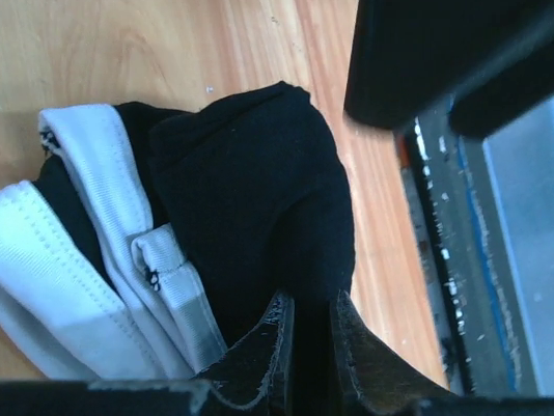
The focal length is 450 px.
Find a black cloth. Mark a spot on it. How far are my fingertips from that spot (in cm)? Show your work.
Where the fingertips would meet: at (312, 299), depth ~ 14.9 cm
Black cloth: at (246, 167), depth ~ 12.5 cm
Ahead = object depth - fingertip depth = 12.5 - 14.9 = -2.4 cm
Right of the fingertips ~ -1.8 cm
Down from the fingertips ~ -4.0 cm
Straight-line distance = sqrt(ahead**2 + right**2 + down**2) = sqrt((-2.4)**2 + (-1.8)**2 + (-4.0)**2) = 5.0 cm
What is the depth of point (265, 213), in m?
0.13
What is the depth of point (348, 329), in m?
0.11
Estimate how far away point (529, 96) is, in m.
0.14
